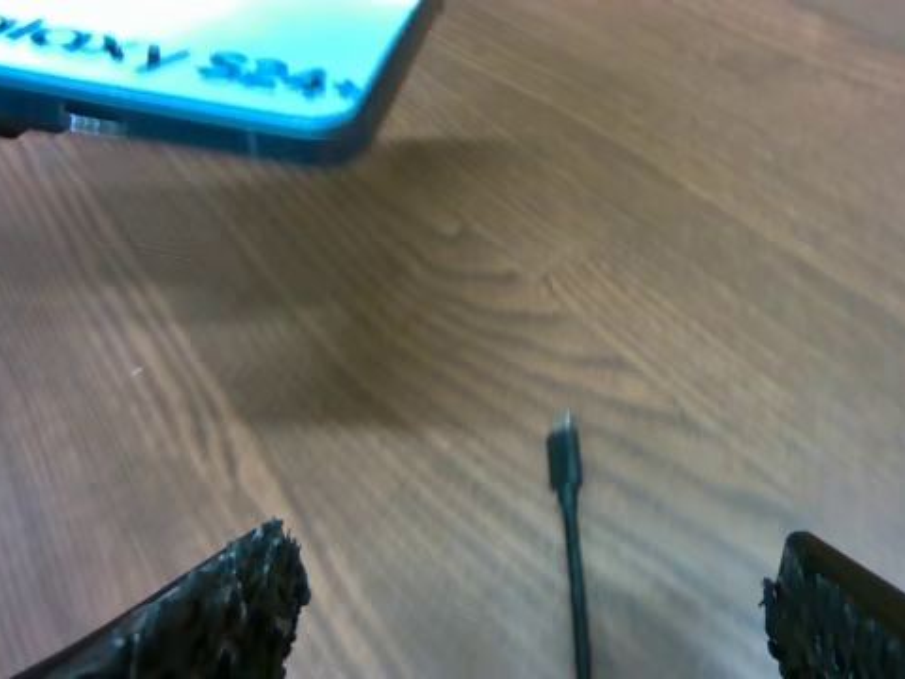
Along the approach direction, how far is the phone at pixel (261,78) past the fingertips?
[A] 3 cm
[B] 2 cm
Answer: A
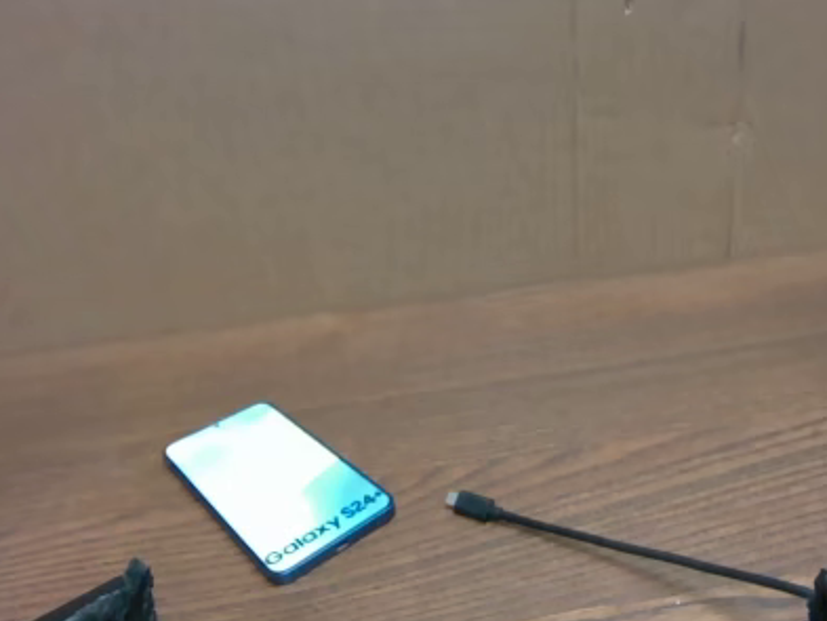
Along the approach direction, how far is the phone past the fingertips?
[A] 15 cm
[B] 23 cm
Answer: B
